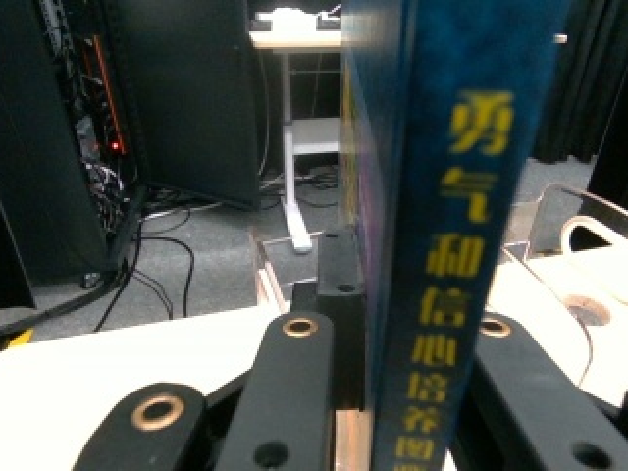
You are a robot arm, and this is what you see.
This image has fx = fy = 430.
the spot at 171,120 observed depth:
5.5ft
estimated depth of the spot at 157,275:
5.0ft
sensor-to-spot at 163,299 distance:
4.7ft
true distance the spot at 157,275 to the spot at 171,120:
2.0ft
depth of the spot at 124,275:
4.9ft
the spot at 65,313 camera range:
4.4ft
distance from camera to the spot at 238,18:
4.4ft
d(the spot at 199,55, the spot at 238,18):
0.7ft
